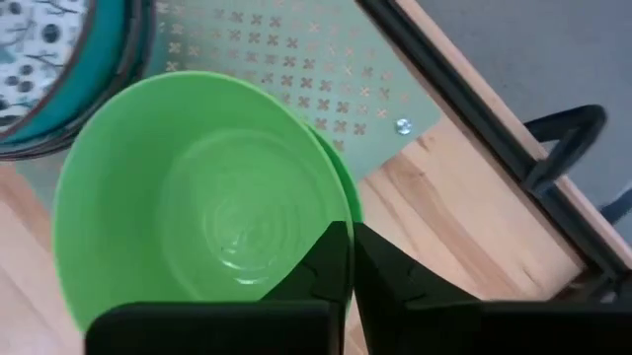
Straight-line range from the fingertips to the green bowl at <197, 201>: 7.1 cm.
